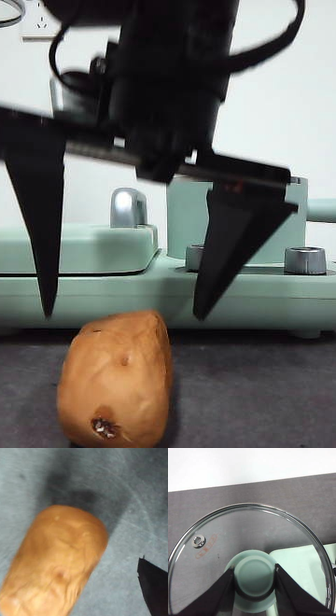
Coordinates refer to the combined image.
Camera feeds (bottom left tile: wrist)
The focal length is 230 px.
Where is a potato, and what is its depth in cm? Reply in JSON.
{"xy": [53, 566], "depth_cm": 12.4}
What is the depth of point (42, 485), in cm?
16.5
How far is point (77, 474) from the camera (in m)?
0.16
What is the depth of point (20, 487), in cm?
16.7
